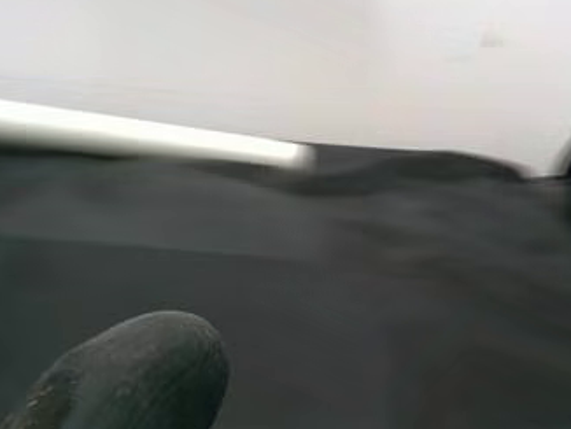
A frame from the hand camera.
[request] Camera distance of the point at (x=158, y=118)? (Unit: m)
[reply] 0.625 meters
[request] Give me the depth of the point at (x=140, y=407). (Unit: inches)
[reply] 3.0 inches
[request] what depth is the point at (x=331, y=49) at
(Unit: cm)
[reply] 59.8 centimeters
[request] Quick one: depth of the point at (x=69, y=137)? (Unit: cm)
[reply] 47.3 centimeters
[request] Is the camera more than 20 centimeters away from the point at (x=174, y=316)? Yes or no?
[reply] No
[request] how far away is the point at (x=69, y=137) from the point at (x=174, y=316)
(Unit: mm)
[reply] 402 millimeters
